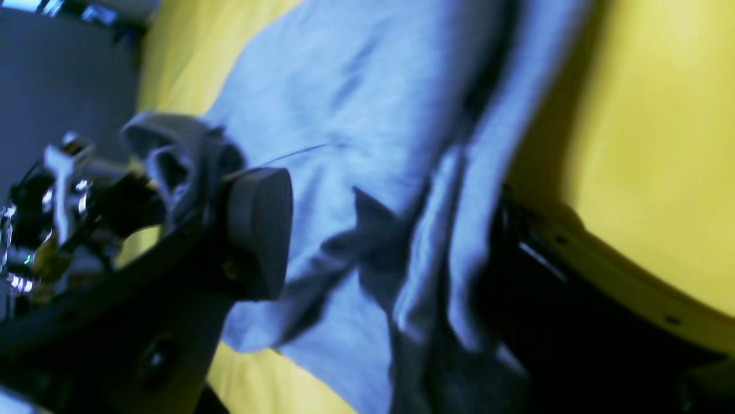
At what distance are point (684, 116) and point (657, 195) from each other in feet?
0.06

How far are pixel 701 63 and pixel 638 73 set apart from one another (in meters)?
0.01

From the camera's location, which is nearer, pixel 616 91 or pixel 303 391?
pixel 616 91

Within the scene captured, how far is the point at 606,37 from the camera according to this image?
2.99 inches

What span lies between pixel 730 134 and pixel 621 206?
0.073 feet

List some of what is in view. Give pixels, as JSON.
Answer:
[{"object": "shirt", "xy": [437, 241]}]

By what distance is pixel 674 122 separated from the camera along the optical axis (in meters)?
0.07

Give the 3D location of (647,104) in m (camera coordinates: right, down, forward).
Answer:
(0.062, -0.023, 0.069)

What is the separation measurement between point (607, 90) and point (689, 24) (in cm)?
1.8

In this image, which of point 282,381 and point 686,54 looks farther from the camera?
point 282,381

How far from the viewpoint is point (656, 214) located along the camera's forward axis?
67 millimetres

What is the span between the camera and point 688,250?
6.3 cm

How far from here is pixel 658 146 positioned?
6.7 centimetres

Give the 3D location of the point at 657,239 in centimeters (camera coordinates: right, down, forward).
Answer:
(6.2, 0.7, 6.7)

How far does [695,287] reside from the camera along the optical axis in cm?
6.2

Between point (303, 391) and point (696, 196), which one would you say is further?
point (303, 391)

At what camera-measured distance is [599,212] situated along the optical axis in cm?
7.5

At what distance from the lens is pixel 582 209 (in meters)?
0.08
